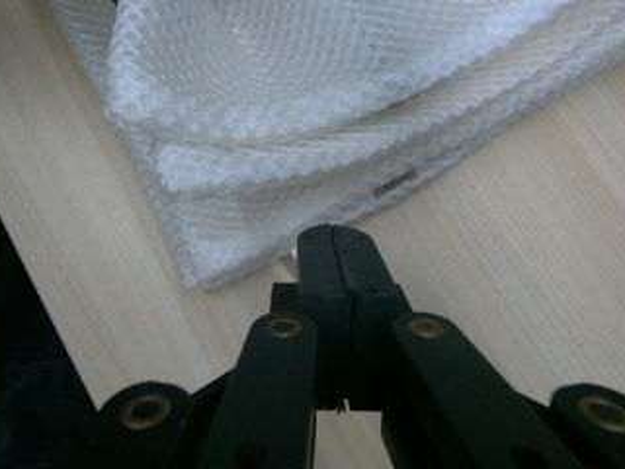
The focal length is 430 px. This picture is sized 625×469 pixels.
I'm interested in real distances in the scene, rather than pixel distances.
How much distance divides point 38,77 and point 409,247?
152 millimetres

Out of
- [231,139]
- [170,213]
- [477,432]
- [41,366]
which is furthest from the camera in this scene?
[41,366]

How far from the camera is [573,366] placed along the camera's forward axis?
0.142 meters

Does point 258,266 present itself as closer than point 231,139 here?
No

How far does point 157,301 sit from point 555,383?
0.135 meters

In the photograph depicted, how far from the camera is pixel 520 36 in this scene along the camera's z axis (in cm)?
15.0

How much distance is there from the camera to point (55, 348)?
173mm

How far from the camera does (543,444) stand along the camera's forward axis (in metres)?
0.047

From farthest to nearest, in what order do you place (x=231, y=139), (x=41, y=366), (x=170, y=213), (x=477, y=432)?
1. (x=41, y=366)
2. (x=170, y=213)
3. (x=231, y=139)
4. (x=477, y=432)

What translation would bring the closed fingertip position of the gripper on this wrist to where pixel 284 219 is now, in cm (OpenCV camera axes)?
(-1.3, -1.1, 2.5)

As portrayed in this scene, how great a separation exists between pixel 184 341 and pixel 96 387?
0.110 feet

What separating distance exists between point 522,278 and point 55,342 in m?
0.184

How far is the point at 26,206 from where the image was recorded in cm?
14.9

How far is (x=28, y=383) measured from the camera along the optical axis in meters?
0.163

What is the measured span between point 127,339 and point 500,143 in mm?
146

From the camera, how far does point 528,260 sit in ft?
0.480

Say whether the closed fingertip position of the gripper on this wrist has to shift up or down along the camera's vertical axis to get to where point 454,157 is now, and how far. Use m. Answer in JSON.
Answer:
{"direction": "up", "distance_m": 0.033}

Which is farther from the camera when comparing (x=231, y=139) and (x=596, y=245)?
(x=596, y=245)

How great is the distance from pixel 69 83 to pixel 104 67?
0.015m

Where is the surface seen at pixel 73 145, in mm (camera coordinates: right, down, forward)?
(-88, -33, 152)

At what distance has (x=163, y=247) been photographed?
0.147m

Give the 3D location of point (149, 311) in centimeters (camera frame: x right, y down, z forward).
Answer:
(-5.6, 2.7, 14.4)

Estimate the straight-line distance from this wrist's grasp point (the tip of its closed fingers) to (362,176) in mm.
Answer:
37

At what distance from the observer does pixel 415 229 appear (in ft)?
0.485

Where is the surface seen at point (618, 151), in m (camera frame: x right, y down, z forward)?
(0.106, -0.029, 0.151)

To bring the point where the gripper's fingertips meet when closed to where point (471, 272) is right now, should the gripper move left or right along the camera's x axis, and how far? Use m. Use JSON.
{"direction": "right", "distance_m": 0.050}

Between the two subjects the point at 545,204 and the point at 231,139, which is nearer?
the point at 231,139
